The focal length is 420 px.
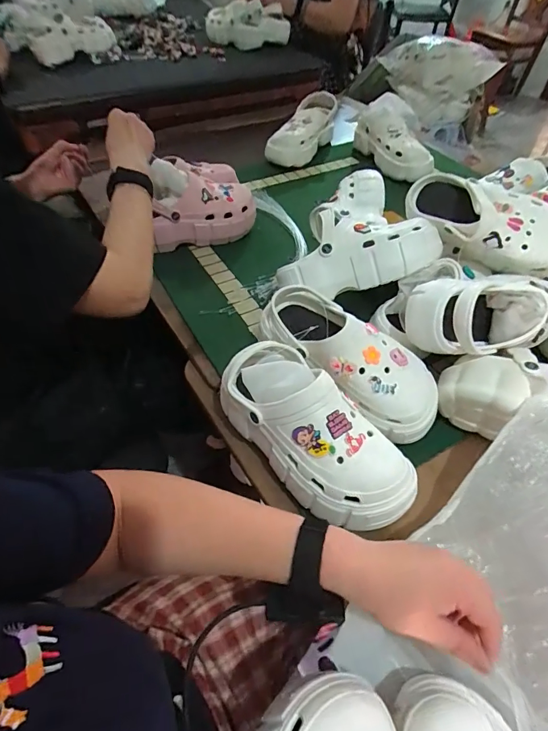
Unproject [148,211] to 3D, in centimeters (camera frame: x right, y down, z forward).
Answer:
(-19.9, -24.3, 66.0)

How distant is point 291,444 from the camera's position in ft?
1.505

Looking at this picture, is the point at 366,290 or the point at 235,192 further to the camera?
the point at 235,192

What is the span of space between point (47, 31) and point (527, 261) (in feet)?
4.608

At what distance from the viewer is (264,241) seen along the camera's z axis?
33.07 inches

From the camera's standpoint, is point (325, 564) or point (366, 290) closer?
point (325, 564)

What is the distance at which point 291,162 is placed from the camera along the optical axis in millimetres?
1052

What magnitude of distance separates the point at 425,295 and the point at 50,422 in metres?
0.639

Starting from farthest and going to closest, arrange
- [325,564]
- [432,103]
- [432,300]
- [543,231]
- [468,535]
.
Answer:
[432,103] > [543,231] > [432,300] > [468,535] > [325,564]

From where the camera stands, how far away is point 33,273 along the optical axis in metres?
0.578

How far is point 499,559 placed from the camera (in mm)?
374

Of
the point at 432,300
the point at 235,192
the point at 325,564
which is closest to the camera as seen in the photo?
the point at 325,564

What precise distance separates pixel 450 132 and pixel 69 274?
129.0 cm

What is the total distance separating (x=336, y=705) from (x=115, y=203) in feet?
2.198

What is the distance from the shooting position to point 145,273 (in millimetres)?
575

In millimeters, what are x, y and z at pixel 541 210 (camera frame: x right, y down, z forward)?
(382, -221, 595)

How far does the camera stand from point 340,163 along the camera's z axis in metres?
1.051

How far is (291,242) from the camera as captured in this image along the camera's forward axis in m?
0.829

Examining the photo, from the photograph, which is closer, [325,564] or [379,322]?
[325,564]

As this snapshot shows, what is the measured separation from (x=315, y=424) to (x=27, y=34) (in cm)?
151.3

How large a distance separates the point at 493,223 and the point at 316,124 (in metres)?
0.644

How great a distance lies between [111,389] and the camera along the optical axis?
0.716 meters

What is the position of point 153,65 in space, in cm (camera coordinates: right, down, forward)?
(-36.0, -89.3, 124.2)
